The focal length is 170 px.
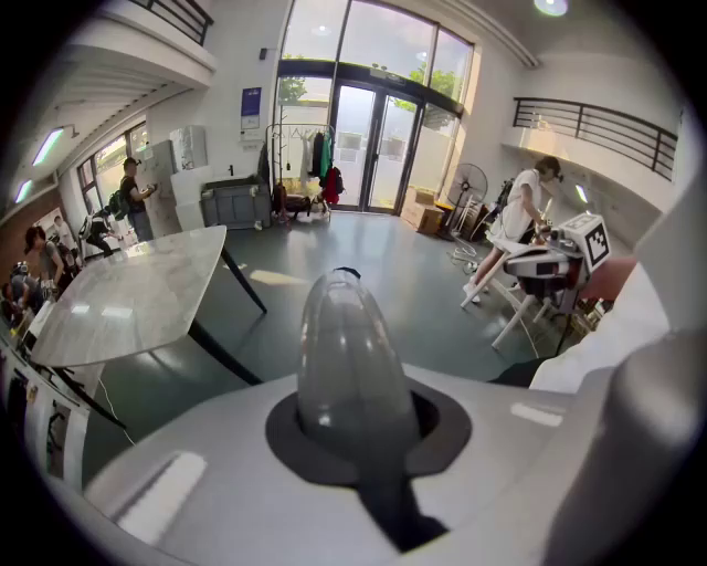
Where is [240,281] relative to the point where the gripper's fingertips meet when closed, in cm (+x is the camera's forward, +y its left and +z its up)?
(76.7, 68.8, 5.5)

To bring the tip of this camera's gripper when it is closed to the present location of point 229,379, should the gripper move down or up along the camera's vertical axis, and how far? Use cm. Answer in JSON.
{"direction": "down", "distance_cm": 54.6}

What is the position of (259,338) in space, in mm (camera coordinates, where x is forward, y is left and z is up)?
(1026, 662, -394)

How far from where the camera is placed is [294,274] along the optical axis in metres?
1.569

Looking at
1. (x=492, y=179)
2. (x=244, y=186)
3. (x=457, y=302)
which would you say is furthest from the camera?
(x=492, y=179)

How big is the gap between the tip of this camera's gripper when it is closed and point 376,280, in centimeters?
153.4

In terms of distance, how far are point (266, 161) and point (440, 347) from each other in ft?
10.257

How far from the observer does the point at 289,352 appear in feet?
3.265

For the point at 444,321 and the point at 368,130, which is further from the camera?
the point at 368,130

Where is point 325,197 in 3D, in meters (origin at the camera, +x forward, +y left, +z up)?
(2.528, 0.488, 1.371)

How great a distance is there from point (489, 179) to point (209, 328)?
195.68 inches

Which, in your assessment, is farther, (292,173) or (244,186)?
(292,173)

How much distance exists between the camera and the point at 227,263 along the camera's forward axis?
0.760 m

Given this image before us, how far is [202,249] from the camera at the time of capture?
1.681 feet

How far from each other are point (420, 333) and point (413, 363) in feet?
0.865

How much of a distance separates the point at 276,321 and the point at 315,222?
6.269 feet

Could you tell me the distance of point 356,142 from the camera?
2.385m

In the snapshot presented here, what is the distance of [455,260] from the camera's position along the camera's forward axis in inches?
86.56

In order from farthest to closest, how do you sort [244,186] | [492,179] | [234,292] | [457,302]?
[492,179] > [244,186] > [457,302] > [234,292]

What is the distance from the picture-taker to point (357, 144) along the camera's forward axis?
2412 millimetres

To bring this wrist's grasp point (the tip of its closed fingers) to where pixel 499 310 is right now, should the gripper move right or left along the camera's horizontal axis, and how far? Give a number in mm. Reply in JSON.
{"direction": "right", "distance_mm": 1572}

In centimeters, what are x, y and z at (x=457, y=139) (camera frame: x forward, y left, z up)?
(232.2, -195.7, 271.3)

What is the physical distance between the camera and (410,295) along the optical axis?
1.513m

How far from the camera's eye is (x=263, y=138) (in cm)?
182.6

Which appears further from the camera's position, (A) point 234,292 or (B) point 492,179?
(B) point 492,179

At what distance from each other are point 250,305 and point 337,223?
1.921 metres

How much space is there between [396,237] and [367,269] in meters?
1.060
